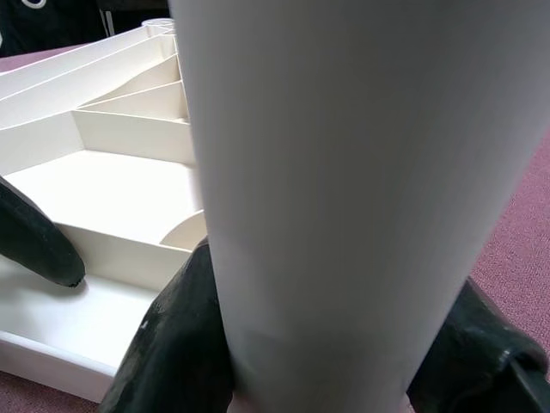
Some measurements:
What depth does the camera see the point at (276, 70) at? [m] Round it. ~0.05 metres.
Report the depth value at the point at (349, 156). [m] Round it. ~0.05 metres.
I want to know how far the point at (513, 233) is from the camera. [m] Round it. ~0.21 metres.
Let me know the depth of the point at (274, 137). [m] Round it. ~0.05 metres.
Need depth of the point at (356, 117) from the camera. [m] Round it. ~0.05 metres.
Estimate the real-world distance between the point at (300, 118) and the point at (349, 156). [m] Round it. ~0.01 metres.
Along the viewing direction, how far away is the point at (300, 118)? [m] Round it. ~0.05 metres.
